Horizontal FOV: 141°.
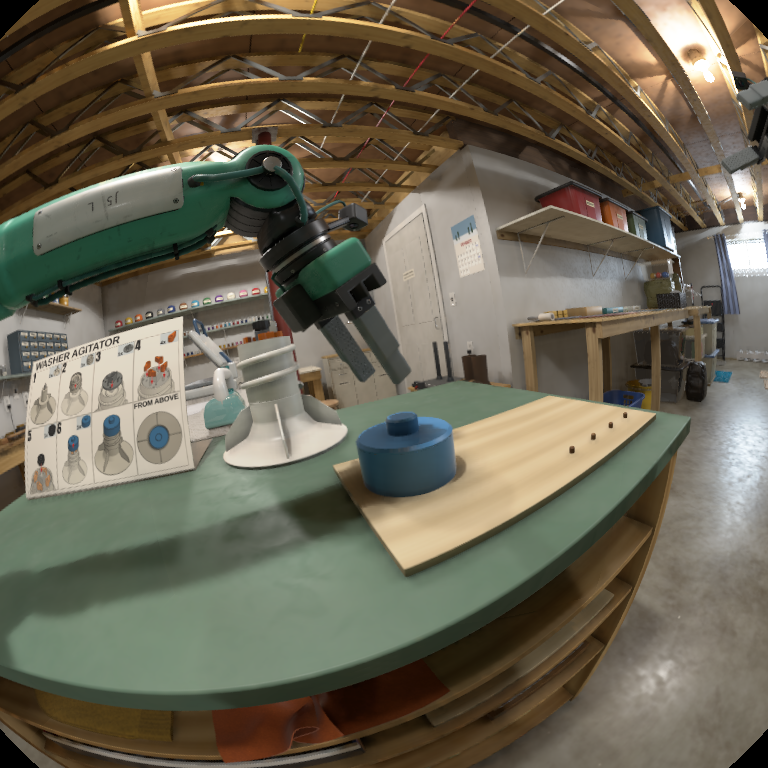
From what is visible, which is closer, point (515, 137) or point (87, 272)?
point (87, 272)

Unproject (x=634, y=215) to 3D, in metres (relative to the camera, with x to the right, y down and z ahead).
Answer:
(2.360, -1.587, 1.948)

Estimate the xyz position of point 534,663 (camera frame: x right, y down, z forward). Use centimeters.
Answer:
(20.8, 38.6, 26.9)

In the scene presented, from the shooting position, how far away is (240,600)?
0.530 feet

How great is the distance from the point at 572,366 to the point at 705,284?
176.12 inches

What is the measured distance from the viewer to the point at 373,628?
0.451ft

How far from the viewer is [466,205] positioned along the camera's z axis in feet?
6.415

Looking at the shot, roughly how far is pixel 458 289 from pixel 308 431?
214.0cm

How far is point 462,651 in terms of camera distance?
0.235 m

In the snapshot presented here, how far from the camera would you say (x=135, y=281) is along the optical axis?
2.823 meters

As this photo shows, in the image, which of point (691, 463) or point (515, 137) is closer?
point (691, 463)

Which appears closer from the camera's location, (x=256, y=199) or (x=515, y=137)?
(x=256, y=199)

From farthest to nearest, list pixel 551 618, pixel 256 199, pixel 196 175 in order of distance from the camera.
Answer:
pixel 551 618 → pixel 256 199 → pixel 196 175

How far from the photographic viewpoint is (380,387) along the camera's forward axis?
3.752 m

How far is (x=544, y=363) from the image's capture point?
2.104 meters

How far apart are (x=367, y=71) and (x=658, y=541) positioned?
2.861m

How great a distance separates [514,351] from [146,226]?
6.894ft

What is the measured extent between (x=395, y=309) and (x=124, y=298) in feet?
11.129

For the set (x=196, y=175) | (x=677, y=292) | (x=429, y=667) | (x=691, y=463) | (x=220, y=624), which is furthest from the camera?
(x=677, y=292)

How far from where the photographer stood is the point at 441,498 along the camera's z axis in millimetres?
256

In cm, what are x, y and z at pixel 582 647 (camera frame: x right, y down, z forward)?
(39.6, 52.6, 36.8)

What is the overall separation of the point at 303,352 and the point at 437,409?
336.3cm

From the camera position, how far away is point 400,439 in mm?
285
